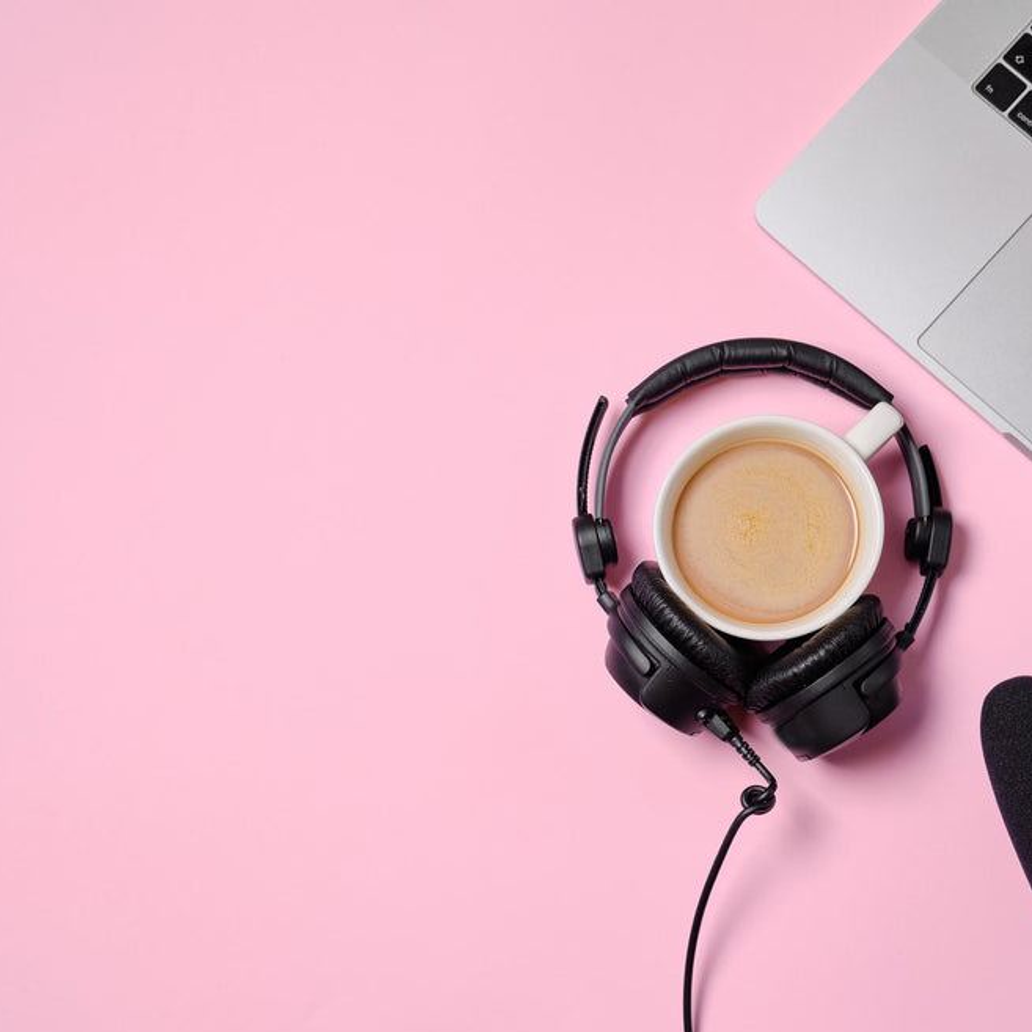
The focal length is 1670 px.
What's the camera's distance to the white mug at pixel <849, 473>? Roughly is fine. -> around 27 inches
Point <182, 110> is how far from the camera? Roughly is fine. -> around 32 inches
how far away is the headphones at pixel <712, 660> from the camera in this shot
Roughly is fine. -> around 26 inches
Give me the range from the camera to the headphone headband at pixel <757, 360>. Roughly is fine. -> around 28 inches
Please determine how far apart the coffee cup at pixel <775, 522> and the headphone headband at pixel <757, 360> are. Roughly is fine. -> around 3 inches
